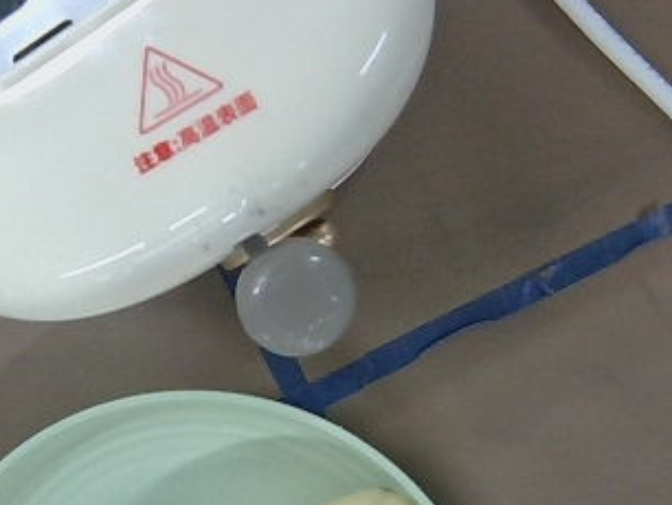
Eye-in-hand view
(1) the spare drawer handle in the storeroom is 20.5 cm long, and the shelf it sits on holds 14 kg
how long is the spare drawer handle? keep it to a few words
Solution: 20.5 cm
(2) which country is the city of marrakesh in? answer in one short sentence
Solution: marrakesh is in morocco.
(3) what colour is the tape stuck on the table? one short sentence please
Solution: the tape is blue.
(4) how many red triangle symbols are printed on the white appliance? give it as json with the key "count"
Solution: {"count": 1}
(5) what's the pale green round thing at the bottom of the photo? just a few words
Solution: a pale green bowl
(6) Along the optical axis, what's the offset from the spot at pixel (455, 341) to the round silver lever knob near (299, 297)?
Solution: My estimate is -14.5 centimetres.
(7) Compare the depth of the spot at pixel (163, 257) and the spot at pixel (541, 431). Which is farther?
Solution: I'd go with the spot at pixel (541, 431).
